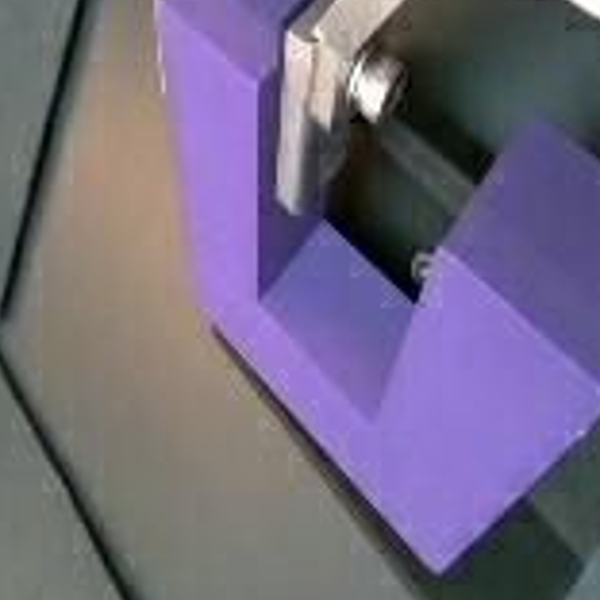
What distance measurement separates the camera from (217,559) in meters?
0.277

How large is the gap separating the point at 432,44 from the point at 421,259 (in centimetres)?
5.4

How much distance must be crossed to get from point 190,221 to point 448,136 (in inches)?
3.07

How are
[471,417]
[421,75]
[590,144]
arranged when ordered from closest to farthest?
[471,417]
[590,144]
[421,75]

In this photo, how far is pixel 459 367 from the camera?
118 mm

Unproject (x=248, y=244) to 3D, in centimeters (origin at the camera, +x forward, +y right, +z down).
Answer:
(15.5, -1.4, -1.1)

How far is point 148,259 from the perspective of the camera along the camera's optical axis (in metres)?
0.280

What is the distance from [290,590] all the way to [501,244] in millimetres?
185

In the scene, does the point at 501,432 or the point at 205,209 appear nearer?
the point at 501,432

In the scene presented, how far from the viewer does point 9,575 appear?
0.309 metres

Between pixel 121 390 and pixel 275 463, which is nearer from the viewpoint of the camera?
pixel 275 463

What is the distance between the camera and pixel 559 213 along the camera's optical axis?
10.8 cm

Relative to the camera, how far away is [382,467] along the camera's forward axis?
0.168 meters

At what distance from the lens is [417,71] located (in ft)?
0.670

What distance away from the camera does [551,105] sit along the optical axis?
0.185m

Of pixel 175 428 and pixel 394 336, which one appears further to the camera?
pixel 175 428

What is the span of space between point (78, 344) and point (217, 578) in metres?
0.118

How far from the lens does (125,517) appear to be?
1.015ft

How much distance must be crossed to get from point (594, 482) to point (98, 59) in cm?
24.4

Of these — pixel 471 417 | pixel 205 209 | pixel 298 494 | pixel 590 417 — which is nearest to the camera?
pixel 590 417

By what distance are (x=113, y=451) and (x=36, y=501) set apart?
5.7 cm

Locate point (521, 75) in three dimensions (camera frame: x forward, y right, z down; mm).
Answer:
(189, 66, -51)

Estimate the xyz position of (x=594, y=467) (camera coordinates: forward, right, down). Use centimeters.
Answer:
(18.5, 8.2, 3.5)
